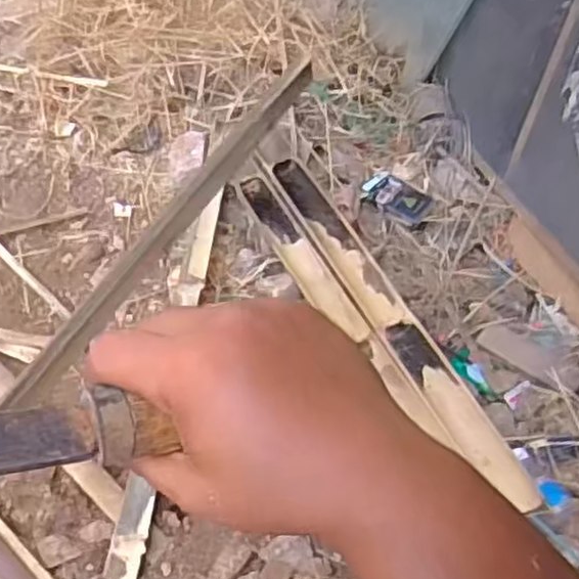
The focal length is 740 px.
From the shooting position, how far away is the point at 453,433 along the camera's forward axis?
2.974ft

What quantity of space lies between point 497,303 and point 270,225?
1.196 feet

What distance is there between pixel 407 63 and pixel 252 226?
0.502 metres

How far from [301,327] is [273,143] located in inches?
38.56

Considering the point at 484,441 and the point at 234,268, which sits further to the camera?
the point at 234,268

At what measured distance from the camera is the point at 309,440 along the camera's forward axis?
0.885ft

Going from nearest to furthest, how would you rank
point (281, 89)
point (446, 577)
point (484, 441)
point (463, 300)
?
point (446, 577)
point (281, 89)
point (484, 441)
point (463, 300)

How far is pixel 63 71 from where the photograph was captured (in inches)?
54.42

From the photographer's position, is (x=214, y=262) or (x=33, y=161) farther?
(x=33, y=161)

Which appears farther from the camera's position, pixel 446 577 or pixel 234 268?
pixel 234 268

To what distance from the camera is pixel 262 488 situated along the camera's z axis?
0.889ft

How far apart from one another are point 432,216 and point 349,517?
0.958 metres

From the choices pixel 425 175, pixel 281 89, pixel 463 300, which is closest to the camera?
pixel 281 89

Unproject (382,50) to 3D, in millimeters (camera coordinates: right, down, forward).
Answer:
(181, -467, 1467)

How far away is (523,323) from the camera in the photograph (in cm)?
102.2

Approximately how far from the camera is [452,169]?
48.61 inches

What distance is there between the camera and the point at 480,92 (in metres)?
1.247

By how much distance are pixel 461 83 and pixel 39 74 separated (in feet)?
2.509

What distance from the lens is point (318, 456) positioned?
269 mm

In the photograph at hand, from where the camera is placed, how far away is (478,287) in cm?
106.1

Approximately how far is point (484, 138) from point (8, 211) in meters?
0.788

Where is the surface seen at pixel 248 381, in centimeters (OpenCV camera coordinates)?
(-1.5, 3.4, 27.1)

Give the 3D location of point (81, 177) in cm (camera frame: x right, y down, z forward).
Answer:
(-35.7, -19.1, 127.7)
